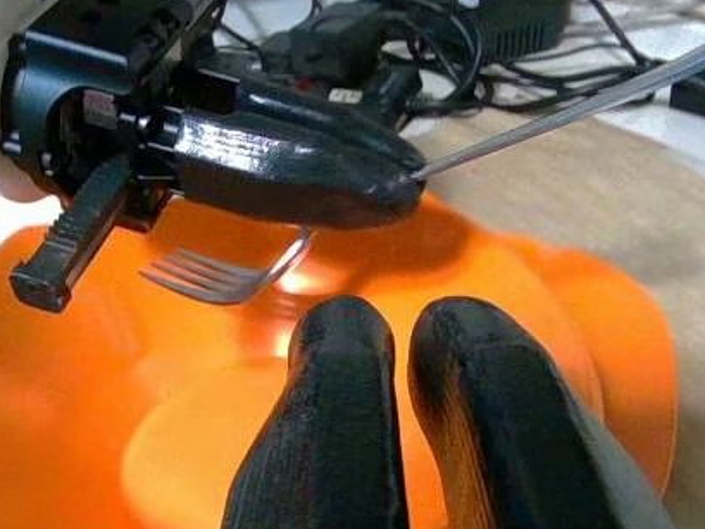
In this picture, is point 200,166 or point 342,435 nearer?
point 342,435

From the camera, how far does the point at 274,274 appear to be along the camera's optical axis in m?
0.22

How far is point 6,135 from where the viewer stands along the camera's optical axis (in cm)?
17.8

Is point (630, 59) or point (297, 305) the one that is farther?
point (630, 59)

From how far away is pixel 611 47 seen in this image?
20.65 inches

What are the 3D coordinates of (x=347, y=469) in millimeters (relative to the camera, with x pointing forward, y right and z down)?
(63, -1, 19)

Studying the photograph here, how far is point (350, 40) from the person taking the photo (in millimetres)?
462

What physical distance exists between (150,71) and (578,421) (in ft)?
0.46

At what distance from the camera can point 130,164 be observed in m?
0.18

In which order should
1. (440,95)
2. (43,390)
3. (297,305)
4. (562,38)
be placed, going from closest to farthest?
(43,390) < (297,305) < (440,95) < (562,38)

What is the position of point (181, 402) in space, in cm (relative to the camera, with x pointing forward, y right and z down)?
(25.2, -6.3, 5.0)

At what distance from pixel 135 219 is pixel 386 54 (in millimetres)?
356

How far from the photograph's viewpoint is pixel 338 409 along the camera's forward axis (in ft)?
0.23

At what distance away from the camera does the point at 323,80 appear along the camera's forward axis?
1.595 feet

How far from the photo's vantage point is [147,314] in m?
0.27

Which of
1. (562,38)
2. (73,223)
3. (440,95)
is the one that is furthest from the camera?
(562,38)

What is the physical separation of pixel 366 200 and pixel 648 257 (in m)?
0.20

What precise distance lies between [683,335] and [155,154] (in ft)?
0.71

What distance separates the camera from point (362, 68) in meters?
0.48

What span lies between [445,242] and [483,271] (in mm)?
20

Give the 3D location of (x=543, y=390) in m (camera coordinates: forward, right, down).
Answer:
(0.073, 0.020, 0.013)

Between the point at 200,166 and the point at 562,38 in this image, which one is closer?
the point at 200,166
